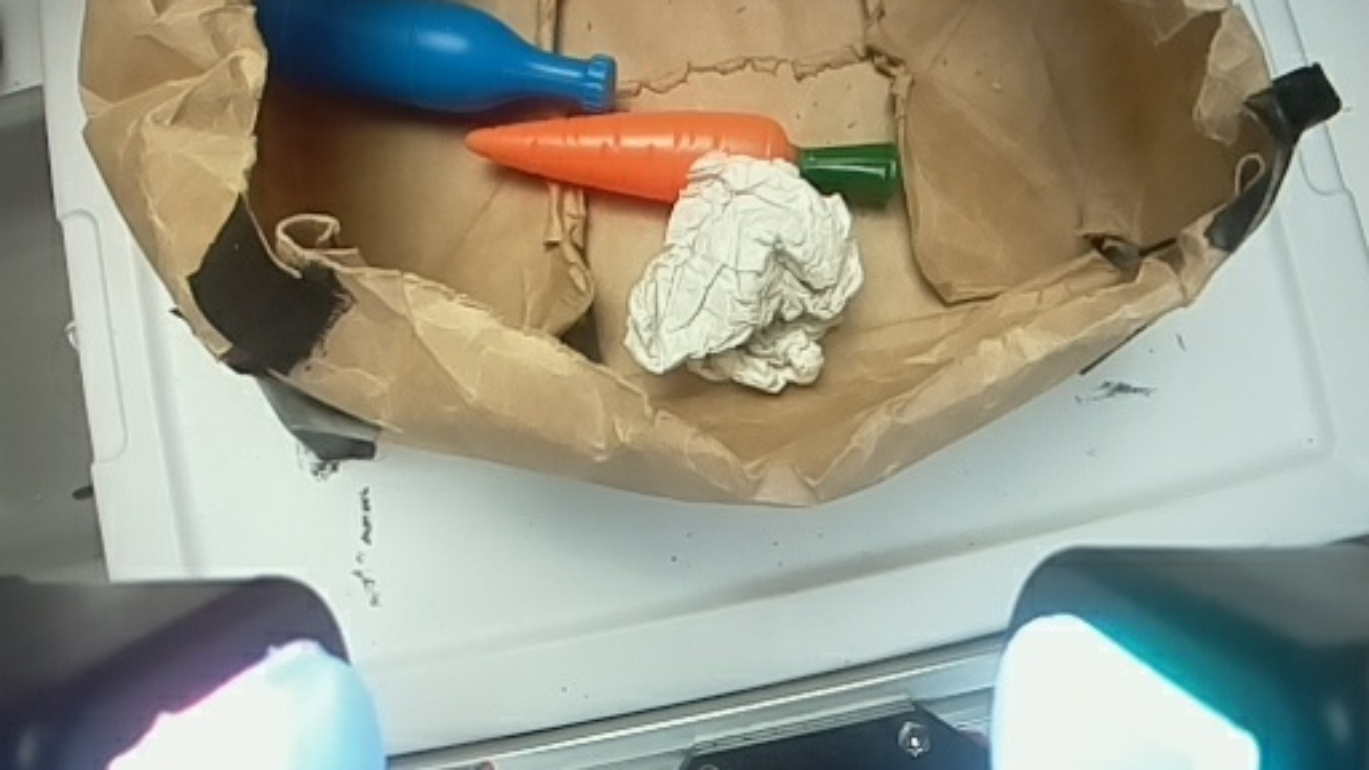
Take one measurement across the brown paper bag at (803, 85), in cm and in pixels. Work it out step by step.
Actual size: about 24.6 cm
Endpoints: (84, 85), (1266, 85)
Size in the image = 1266 - 84 = 1182 px
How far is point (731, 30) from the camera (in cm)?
28.6
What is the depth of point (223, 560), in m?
0.277
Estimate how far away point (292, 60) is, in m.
0.263
